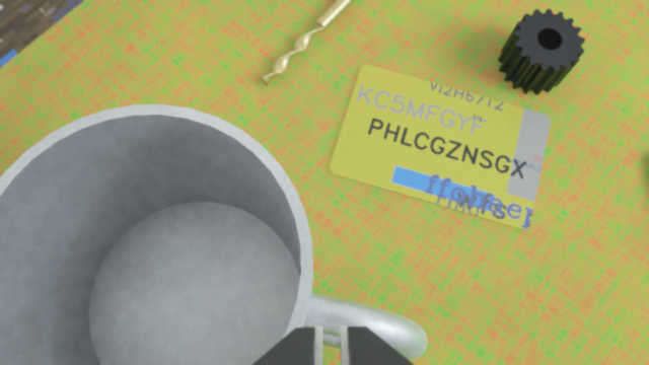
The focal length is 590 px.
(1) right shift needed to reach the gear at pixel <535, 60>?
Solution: Yes
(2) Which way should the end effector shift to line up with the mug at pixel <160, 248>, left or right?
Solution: Going by the photo, left.
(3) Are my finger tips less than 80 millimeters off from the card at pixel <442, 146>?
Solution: No
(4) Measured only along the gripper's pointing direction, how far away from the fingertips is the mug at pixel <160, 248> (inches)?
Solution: About 4.3 inches.
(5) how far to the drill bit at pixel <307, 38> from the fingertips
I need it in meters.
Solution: I'd put it at 0.172 meters.
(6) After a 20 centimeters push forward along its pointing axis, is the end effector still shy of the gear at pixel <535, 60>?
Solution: No
